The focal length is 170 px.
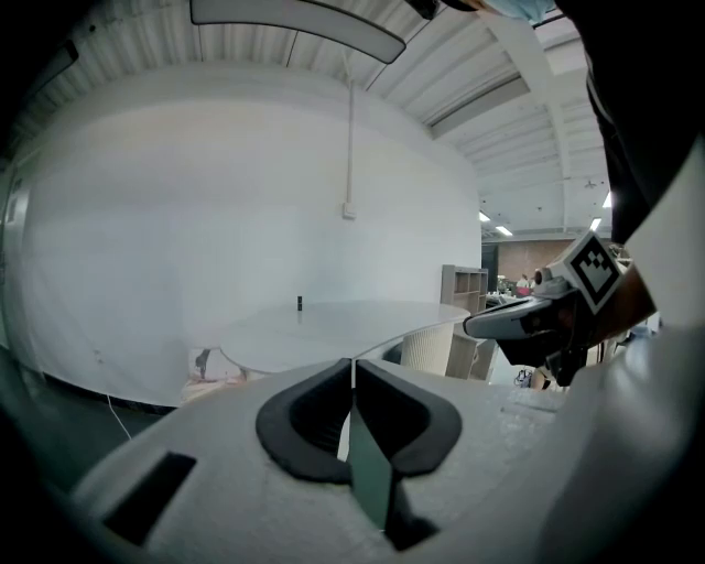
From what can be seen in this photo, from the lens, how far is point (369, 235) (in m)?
1.090

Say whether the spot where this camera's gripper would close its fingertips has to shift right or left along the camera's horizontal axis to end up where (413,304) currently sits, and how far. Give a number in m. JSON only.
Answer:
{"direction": "right", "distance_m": 0.386}

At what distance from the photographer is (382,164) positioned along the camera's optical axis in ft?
3.623

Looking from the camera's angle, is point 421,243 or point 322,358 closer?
point 322,358

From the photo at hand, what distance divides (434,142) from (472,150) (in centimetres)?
74.2

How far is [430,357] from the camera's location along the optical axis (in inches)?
32.38

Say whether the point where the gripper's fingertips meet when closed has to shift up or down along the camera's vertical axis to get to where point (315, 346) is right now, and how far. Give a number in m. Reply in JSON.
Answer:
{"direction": "down", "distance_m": 0.137}

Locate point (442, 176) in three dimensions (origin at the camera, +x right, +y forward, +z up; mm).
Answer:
(930, 1439, 1076)

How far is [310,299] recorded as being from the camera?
939 mm

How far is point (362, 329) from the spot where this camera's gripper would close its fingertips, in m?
0.503

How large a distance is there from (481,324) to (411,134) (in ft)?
6.024

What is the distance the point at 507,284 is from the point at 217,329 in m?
5.051

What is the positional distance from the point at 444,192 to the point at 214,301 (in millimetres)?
2074

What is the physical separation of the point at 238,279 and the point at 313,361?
65.6 centimetres

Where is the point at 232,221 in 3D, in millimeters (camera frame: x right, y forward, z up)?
(-612, 721, 300)

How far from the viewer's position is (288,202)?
0.840 metres

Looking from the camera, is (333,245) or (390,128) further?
(390,128)

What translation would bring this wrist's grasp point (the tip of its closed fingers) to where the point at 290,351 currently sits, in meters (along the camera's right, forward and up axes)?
(-0.176, 0.304, -0.140)

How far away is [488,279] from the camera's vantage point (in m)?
2.026

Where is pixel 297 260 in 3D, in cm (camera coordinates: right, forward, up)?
(-30.2, 89.4, 11.1)

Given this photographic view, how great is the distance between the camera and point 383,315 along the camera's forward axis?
0.783 m

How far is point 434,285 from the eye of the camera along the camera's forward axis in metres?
1.438

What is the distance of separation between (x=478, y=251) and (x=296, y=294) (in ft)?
7.246

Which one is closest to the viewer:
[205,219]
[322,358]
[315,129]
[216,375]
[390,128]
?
[322,358]

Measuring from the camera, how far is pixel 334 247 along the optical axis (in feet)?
3.236

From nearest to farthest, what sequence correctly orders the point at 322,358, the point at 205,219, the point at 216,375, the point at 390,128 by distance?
the point at 322,358, the point at 216,375, the point at 205,219, the point at 390,128

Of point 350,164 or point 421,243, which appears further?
point 421,243
